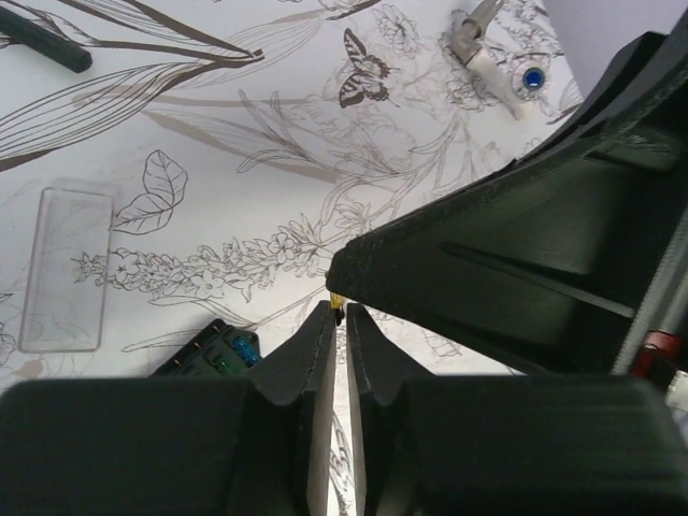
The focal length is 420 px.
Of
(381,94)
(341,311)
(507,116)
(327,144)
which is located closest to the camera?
(341,311)

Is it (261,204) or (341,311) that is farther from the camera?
(261,204)

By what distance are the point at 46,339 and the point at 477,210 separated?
245mm

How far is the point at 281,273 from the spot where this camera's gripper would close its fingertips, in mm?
166

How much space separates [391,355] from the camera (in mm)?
94

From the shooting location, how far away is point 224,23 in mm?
341

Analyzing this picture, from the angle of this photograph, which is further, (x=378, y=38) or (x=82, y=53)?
(x=378, y=38)

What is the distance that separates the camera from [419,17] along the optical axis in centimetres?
45.6

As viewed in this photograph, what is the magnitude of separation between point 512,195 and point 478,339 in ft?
0.130

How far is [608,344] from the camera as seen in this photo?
104mm

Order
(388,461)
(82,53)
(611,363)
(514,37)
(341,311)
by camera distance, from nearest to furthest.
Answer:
(388,461), (611,363), (341,311), (82,53), (514,37)

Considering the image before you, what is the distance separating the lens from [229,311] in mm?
286

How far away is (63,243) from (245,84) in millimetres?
180

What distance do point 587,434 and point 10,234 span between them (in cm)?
29.9

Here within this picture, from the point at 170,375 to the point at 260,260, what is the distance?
9.9cm

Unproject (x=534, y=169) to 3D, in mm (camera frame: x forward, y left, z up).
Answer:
(108, -49, 23)

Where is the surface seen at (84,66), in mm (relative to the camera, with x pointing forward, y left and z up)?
(277, 173, 129)

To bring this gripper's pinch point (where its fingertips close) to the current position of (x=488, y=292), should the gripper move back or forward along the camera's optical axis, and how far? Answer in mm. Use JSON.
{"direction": "back", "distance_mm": 33}

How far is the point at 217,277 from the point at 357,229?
0.400 feet

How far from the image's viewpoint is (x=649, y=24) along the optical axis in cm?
56.2

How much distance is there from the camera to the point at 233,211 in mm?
305

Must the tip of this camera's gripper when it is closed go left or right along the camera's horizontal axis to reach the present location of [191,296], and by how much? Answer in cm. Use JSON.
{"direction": "left", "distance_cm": 9.5}

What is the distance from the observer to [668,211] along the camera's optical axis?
98mm

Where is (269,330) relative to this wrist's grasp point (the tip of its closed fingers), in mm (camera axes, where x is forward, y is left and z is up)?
(146, 47, -32)

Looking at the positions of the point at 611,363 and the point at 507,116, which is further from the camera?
the point at 507,116

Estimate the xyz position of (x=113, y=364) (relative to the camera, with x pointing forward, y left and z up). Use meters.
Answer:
(0.248, 0.137, -0.062)

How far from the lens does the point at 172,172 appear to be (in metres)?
0.292
